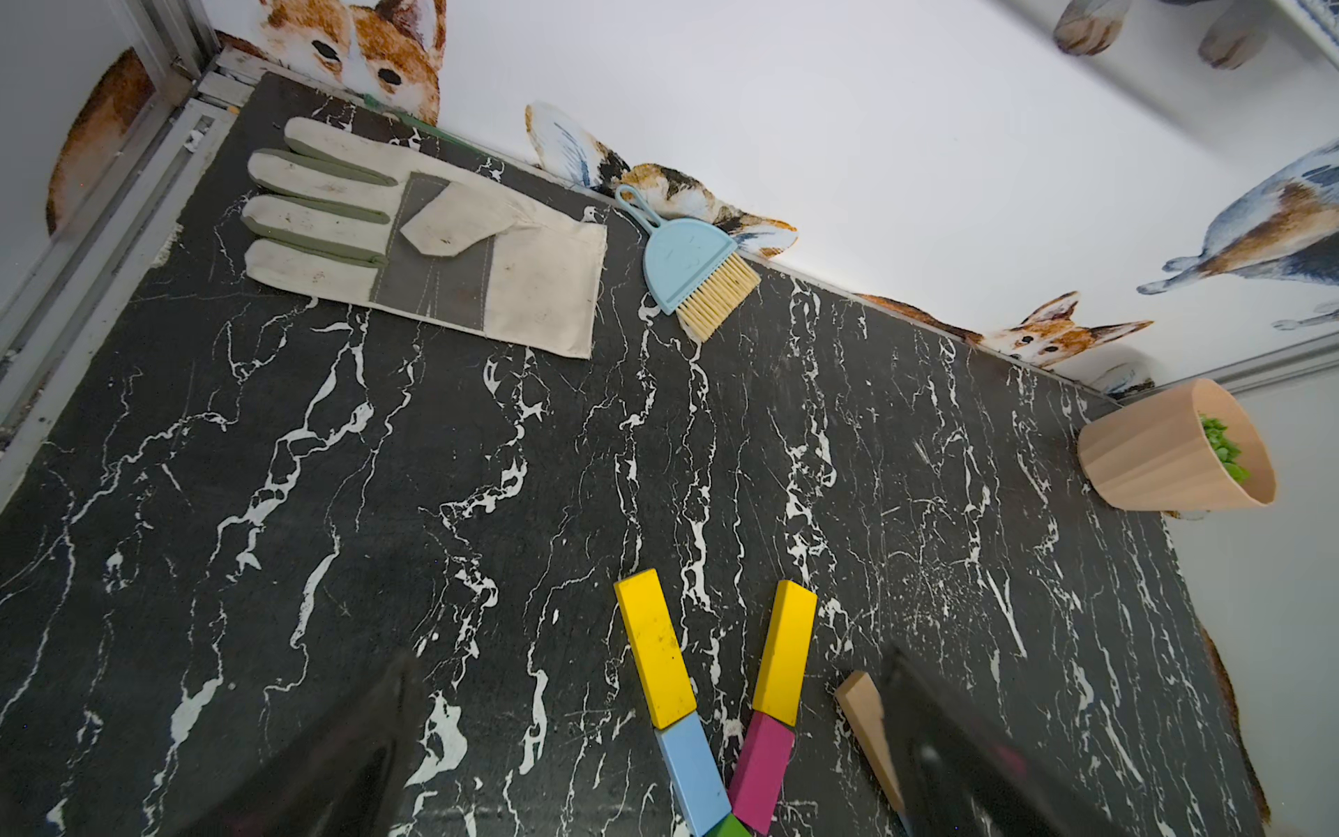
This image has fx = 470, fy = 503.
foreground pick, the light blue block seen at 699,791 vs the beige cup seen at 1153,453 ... The light blue block.
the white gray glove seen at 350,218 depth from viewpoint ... 34 cm.
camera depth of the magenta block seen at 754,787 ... 31 cm.
